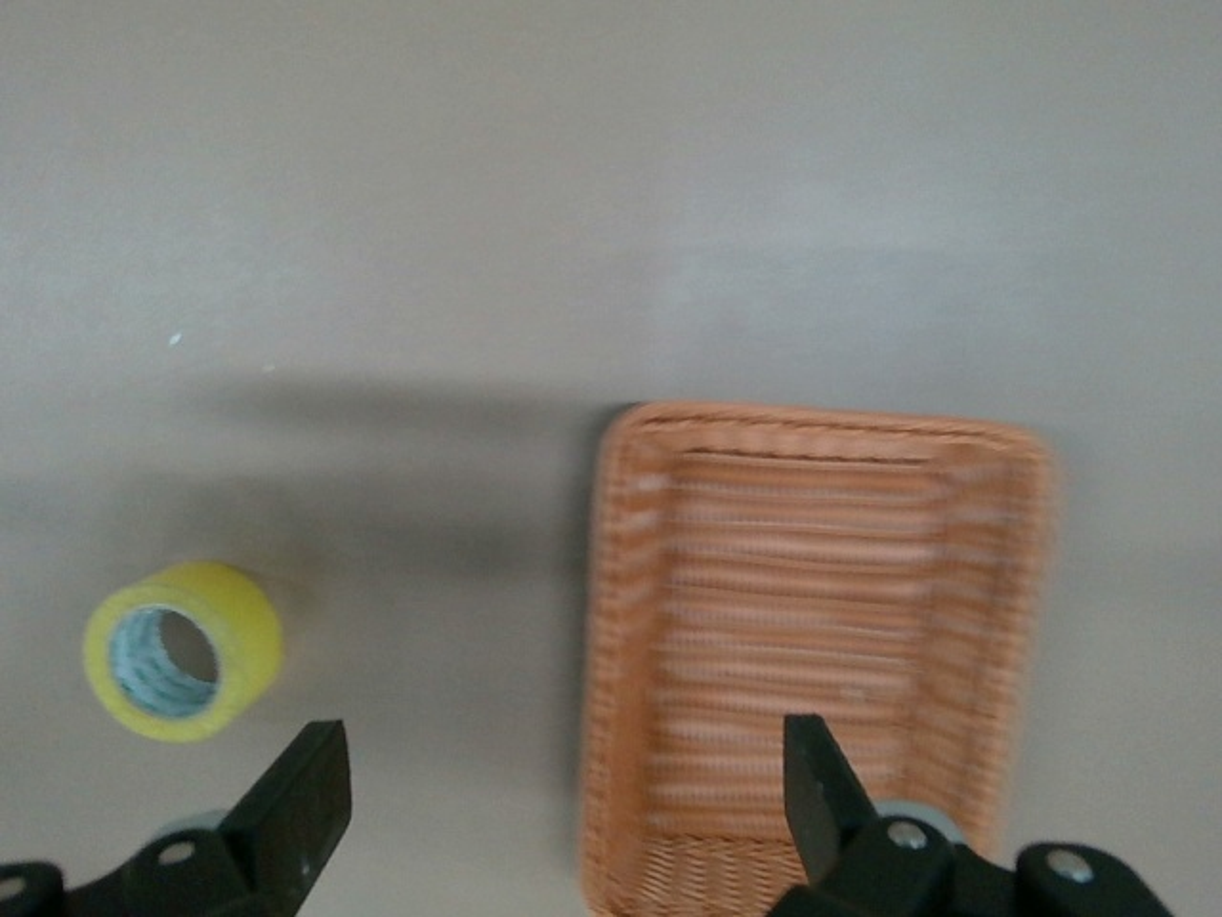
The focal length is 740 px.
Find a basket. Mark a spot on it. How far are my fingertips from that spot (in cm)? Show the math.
Where the fingertips would meet: at (567, 730), depth ≈ 16.4 cm
Basket: at (799, 562), depth ≈ 46.6 cm
Ahead = object depth - fingertip depth = 46.6 - 16.4 = 30.2 cm
Right of the fingertips ≈ 12.6 cm
Down from the fingertips ≈ 0.4 cm
Total distance = √(ahead² + right² + down²) = √(30.2² + 12.6² + 0.4²) = 32.7 cm
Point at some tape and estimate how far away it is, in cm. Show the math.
Pixel: (167, 696)
Edge pixels: (149, 577), (220, 729)
Size in pixels = √((220 - 149)² + (729 - 577)²) = 168 px
Actual size ≈ 10.5 cm
Distance = focal length × actual size / size in pixels = 740 × 10.5 / 168 = 46.2 cm
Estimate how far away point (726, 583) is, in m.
0.47
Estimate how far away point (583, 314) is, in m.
0.45
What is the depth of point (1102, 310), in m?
0.43
